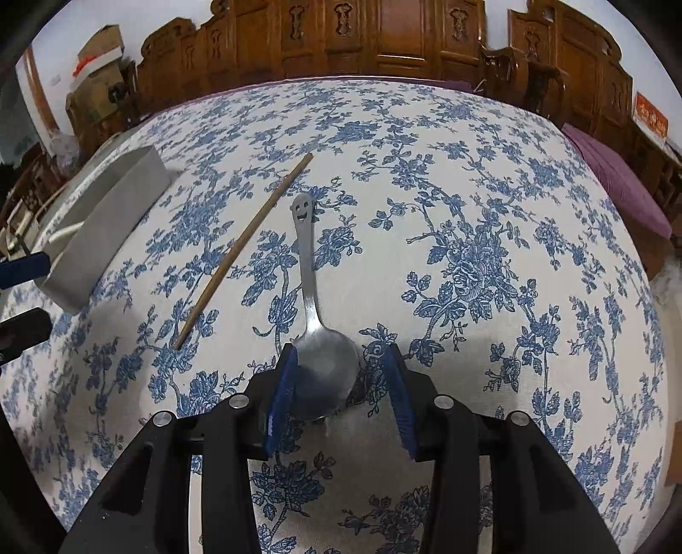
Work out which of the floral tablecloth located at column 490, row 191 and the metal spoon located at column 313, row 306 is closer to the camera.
metal spoon
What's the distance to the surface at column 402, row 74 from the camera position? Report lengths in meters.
0.789
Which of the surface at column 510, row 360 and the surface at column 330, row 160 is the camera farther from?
surface at column 330, row 160
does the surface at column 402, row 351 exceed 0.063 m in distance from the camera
Yes
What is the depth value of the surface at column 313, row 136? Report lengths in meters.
0.265
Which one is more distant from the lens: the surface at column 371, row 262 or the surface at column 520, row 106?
surface at column 520, row 106
